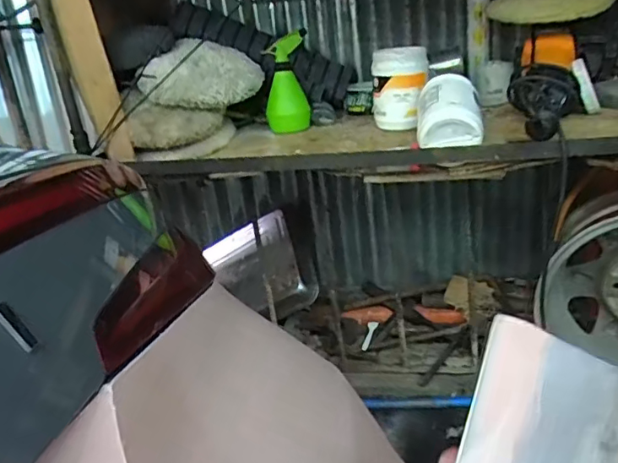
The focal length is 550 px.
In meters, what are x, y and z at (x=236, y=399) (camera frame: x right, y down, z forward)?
(-0.061, 0.141, 0.464)

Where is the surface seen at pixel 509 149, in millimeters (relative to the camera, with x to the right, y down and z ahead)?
(290, -119, 795)

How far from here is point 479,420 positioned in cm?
28.2

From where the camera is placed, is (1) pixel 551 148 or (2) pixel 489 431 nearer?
(2) pixel 489 431

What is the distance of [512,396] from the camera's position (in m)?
0.279

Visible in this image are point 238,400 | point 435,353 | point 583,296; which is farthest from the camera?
point 435,353

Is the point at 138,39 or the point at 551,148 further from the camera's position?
the point at 138,39

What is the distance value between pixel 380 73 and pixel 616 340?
69.6 centimetres

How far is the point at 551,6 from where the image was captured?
0.853m

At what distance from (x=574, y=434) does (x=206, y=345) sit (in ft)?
1.053

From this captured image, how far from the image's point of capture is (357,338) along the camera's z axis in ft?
4.404

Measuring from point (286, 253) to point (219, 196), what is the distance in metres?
0.261

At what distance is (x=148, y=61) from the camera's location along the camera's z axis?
3.334ft

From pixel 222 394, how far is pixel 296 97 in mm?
730

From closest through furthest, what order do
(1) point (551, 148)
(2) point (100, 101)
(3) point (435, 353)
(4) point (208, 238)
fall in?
(1) point (551, 148) → (2) point (100, 101) → (3) point (435, 353) → (4) point (208, 238)

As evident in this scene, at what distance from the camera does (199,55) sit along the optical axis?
1.056 metres

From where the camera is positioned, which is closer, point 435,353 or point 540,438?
point 540,438

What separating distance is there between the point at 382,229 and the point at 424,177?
570 millimetres

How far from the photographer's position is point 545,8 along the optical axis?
0.862 metres

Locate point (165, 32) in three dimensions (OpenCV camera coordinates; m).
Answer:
(-0.286, -0.397, 1.098)

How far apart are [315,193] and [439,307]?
41.4 centimetres

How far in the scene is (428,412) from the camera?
1.201m

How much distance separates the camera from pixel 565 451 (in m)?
0.274
